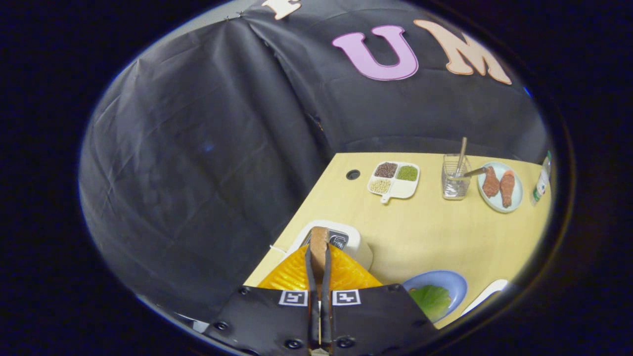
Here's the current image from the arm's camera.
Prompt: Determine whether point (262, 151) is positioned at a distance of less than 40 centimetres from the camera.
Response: No.

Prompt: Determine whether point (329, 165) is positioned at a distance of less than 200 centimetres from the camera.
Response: Yes.

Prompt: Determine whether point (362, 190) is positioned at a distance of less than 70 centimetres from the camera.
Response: Yes.

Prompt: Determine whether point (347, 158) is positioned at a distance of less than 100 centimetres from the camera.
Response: Yes.

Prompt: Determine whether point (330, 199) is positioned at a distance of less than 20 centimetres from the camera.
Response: No.

